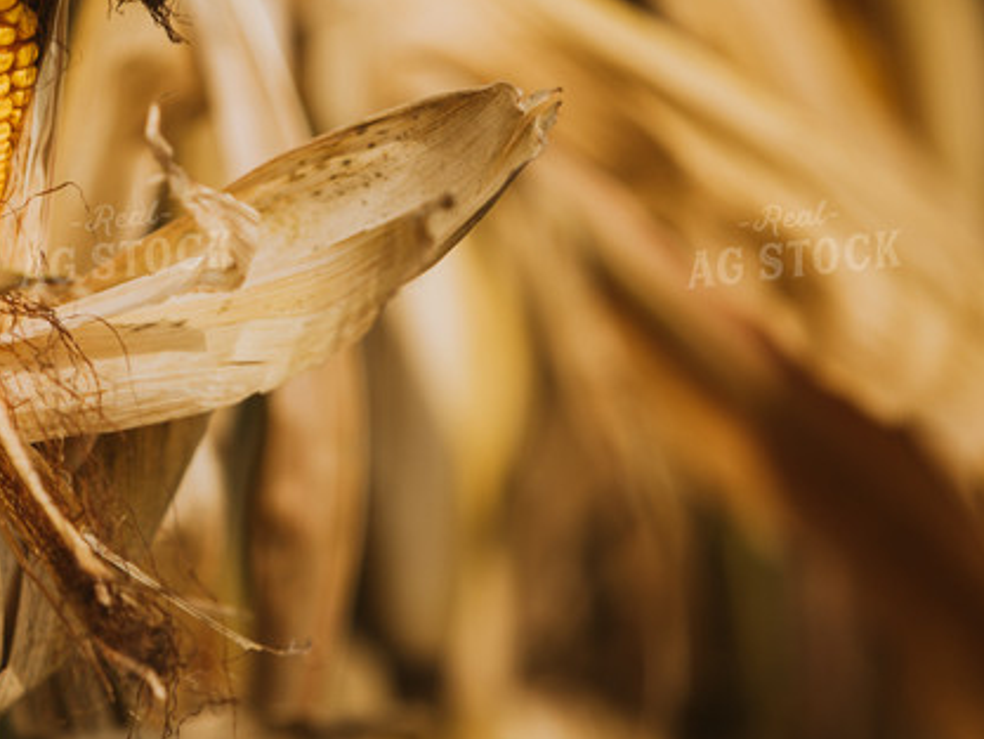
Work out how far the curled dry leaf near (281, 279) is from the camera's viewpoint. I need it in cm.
About 46.6 cm from the camera.
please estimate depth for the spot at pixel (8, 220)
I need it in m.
Estimated at 0.485 m.
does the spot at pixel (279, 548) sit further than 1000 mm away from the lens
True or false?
False.
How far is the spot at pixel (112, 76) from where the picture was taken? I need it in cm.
Its depth is about 67.6 cm.
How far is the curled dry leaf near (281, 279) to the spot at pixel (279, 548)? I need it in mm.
It's about 215 mm.
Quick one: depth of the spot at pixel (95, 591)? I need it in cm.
Maybe 43.9 cm.
